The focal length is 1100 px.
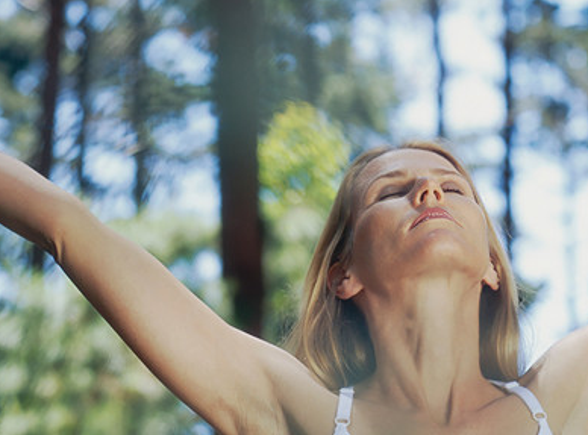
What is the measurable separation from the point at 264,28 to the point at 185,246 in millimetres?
1882

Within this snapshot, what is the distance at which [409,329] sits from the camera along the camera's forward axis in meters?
2.40

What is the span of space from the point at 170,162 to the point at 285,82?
3.51ft

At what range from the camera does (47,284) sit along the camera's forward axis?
8.71m

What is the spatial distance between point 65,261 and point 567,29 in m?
18.6

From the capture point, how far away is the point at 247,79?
710 centimetres

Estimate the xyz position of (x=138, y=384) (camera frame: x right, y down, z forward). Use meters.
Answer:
(-1.20, 1.31, 8.79)

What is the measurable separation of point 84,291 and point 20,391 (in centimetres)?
713

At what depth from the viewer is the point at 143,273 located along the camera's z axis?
86.1 inches

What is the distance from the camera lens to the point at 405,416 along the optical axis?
2337mm

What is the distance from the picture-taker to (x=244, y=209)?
712 centimetres

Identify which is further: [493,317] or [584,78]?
[584,78]

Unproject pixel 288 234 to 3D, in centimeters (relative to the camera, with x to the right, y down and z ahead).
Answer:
(-3, 12, 811)

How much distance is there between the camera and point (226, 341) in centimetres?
223

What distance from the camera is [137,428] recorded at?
8.71m

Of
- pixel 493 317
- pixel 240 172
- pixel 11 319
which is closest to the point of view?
pixel 493 317

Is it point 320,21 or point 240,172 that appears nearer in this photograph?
point 240,172

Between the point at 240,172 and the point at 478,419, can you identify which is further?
the point at 240,172

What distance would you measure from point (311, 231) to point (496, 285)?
5.44 m

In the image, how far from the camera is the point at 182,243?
8610 millimetres

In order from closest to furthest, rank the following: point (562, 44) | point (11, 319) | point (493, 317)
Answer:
point (493, 317) → point (11, 319) → point (562, 44)

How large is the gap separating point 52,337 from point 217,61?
9.28 feet

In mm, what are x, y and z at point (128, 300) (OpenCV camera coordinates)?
(-315, 160, 2156)
